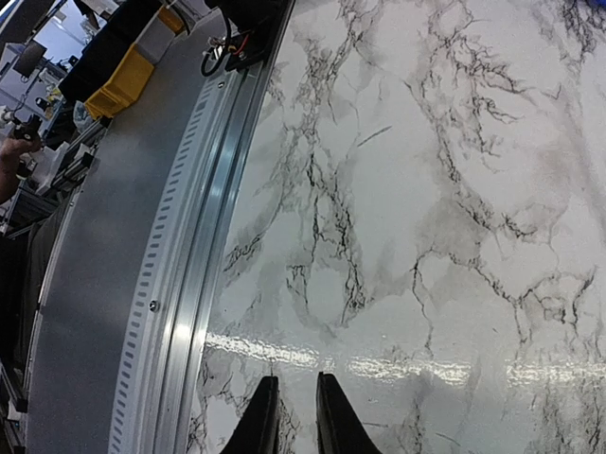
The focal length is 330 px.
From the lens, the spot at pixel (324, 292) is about 19.6 cm away.
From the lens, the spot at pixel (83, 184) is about 58.4 cm away.
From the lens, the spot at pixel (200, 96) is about 40.9 cm away.
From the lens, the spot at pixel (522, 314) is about 12.9 cm away.
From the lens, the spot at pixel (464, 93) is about 19.4 cm away.
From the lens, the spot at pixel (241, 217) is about 26.3 cm away.
